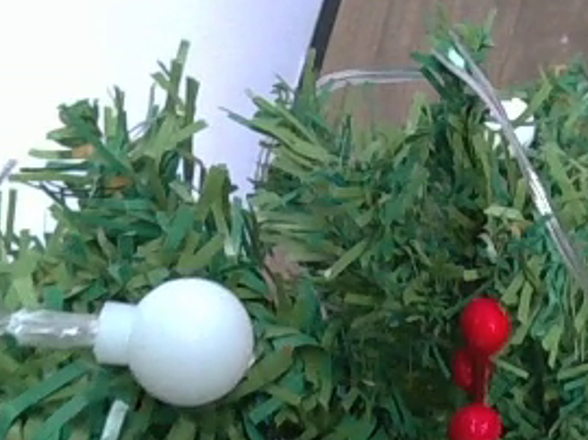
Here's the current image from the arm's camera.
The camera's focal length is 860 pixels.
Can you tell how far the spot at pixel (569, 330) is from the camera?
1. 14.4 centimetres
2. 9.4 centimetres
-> 1
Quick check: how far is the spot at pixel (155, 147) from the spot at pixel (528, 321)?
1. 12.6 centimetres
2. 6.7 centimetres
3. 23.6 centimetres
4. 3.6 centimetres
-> 2
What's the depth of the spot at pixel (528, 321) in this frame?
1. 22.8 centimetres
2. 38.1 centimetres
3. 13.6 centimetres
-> 3
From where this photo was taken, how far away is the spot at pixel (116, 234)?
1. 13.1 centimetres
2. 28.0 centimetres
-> 1
